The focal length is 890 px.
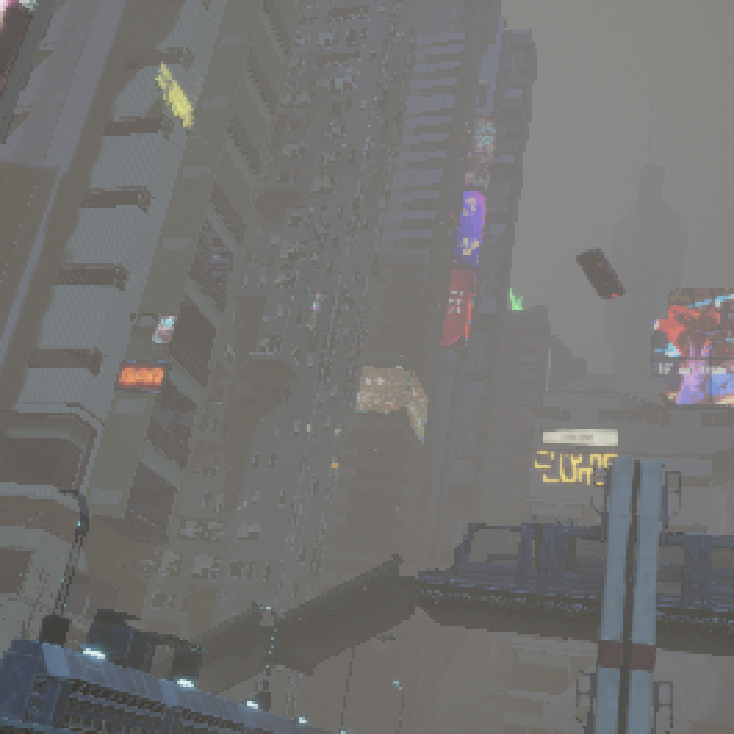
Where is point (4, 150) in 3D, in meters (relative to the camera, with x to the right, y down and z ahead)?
(-26.43, -15.38, 65.25)

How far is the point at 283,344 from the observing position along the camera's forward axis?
71689mm

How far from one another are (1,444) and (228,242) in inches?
851

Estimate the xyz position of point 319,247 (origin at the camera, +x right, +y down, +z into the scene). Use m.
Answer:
(-4.20, -9.95, 77.70)

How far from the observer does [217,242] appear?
208ft

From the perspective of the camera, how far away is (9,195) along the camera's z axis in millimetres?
62869

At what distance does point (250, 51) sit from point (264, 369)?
24146 millimetres

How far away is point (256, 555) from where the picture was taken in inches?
2634

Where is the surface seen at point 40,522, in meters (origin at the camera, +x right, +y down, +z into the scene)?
(-20.02, 9.64, 53.01)

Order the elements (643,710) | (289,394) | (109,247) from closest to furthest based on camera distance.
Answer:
(643,710) → (109,247) → (289,394)

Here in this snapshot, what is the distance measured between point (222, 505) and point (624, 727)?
45532 millimetres

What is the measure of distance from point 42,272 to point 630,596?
4206cm

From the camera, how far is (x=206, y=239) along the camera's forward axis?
2434 inches

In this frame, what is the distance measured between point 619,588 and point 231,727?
1686 centimetres

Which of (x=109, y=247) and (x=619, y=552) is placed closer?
(x=619, y=552)

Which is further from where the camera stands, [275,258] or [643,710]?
[275,258]

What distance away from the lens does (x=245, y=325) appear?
3047 inches

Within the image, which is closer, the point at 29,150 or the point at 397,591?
the point at 397,591

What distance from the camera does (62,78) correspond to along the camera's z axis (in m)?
67.0

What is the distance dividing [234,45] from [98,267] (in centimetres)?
2136

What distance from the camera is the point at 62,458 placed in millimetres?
51869

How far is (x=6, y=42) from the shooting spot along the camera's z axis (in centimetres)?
3960

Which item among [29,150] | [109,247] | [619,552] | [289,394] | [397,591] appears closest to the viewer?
[619,552]
